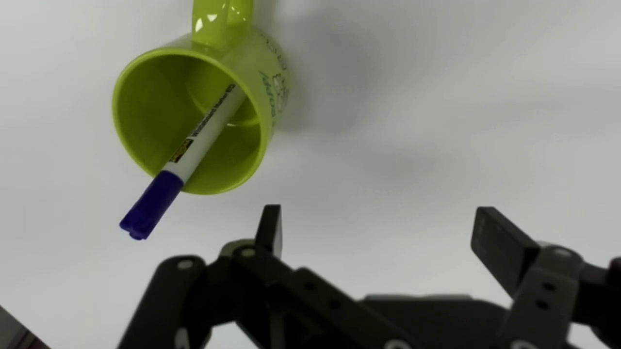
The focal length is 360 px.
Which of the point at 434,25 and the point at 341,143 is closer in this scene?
the point at 434,25

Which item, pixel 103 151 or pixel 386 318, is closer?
pixel 386 318

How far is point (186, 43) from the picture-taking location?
0.18 meters

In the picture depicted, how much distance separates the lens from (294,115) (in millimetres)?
287

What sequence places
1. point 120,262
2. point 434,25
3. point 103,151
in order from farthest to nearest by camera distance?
1. point 120,262
2. point 103,151
3. point 434,25

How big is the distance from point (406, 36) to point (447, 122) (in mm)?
74

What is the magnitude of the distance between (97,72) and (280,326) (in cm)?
27.8

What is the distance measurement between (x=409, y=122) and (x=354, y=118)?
4.3cm

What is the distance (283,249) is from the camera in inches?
14.53

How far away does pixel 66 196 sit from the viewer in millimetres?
360

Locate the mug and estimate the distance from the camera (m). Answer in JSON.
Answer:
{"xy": [150, 107], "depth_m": 0.222}

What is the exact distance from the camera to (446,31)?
244 millimetres

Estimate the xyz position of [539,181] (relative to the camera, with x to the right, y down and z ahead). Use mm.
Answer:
(190, 4, 298)

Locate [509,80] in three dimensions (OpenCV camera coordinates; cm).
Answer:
(14.2, -6.9, 25.7)

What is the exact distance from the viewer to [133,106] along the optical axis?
20.4 centimetres

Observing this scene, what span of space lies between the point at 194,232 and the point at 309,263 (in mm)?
124

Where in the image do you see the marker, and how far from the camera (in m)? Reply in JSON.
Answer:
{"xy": [152, 203], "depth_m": 0.189}

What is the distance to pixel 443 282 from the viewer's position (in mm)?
372

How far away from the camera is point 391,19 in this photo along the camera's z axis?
9.58 inches
